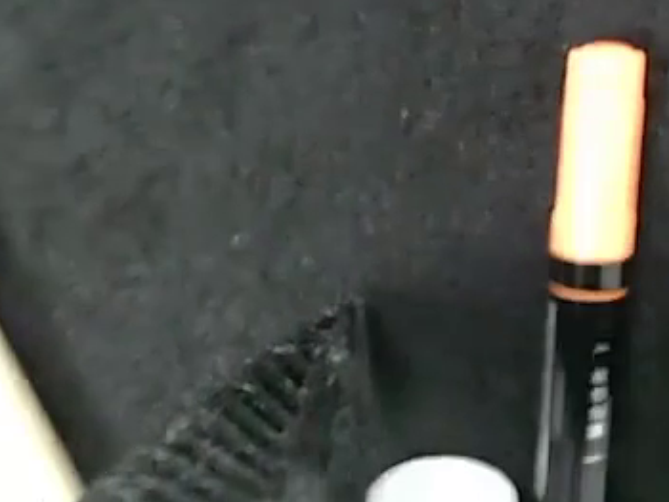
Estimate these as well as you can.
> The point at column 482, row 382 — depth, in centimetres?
12.8 cm.
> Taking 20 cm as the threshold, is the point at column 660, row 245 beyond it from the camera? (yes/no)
No.
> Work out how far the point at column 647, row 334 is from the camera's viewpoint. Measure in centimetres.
12.1 cm.
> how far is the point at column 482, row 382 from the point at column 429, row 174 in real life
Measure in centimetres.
3.3 cm.
